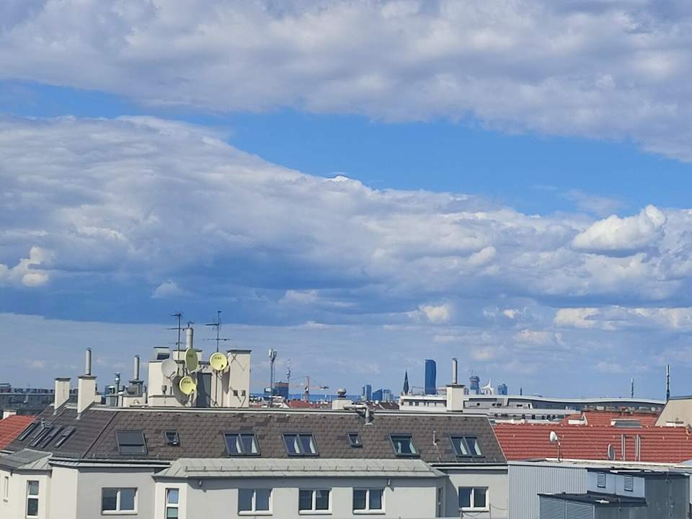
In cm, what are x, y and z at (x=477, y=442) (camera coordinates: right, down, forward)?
(802, 1114, 7731)

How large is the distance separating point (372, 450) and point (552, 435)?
11364 millimetres

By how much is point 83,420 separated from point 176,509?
882 cm

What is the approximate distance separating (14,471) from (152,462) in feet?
27.9

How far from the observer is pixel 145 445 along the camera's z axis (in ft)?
229

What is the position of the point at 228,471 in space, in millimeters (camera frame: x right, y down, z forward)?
(-6341, 11383, 68250)

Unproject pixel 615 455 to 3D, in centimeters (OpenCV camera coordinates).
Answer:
(1674, 1221, 7888)

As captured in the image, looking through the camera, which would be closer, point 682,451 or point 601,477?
point 601,477

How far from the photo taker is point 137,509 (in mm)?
68250

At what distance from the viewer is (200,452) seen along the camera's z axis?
70.7 m

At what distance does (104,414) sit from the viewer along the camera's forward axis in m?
71.3

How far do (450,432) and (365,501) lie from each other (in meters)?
8.35

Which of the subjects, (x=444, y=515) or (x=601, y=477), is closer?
(x=601, y=477)

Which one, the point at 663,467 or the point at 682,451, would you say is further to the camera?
the point at 682,451

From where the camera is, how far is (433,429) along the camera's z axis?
7700cm

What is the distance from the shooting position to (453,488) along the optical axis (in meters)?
74.6

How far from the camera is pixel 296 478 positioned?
69.8m

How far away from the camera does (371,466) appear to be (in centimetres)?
7238

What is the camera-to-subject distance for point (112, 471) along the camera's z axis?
68.1 meters

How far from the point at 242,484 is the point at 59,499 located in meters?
9.96

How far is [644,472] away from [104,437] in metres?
29.7
